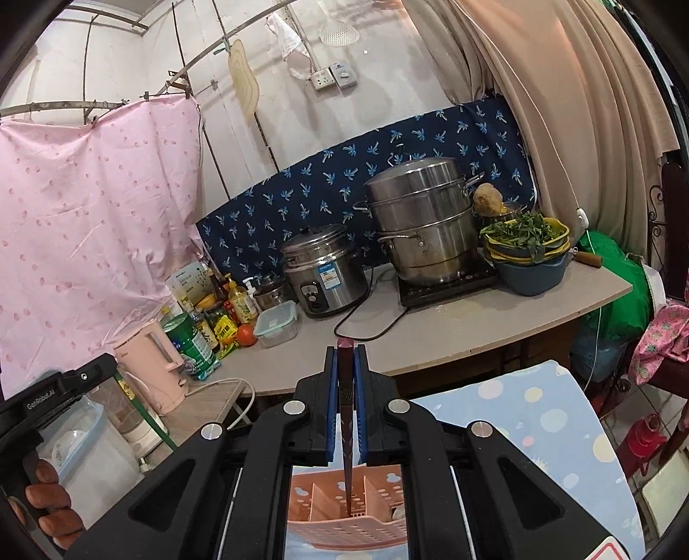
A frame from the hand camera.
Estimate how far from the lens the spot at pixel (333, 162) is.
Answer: 0.927 metres
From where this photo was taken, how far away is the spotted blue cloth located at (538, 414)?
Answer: 0.312 metres
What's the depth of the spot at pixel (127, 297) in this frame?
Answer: 0.692 metres
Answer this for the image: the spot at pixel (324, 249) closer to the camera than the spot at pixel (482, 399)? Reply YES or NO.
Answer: NO
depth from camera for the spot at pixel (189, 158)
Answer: 0.982 metres
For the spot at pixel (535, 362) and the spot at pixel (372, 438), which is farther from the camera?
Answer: the spot at pixel (535, 362)
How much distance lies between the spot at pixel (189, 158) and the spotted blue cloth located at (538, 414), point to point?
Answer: 1.487 metres
